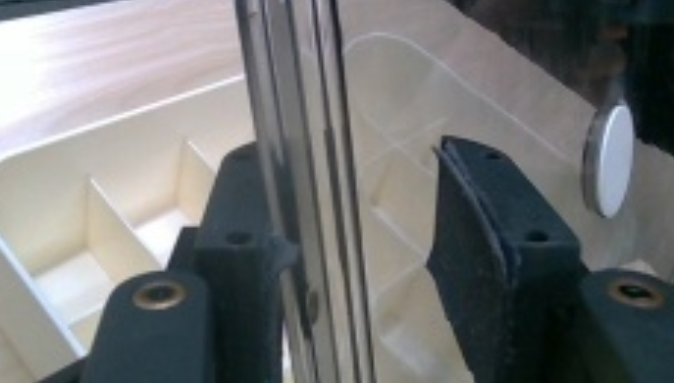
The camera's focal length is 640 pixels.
point column 119, row 83/point column 598, row 310 closer to camera ... Point column 598, row 310
depth reading for point column 228, row 307 ... 8 cm
distance point column 598, row 310 to point column 95, row 195 ... 26 cm
point column 225, row 125 depth (from camera) ... 35 cm
Distance (point column 119, row 83, point column 228, row 307) ... 38 cm
point column 95, row 195 camera range ... 29 cm
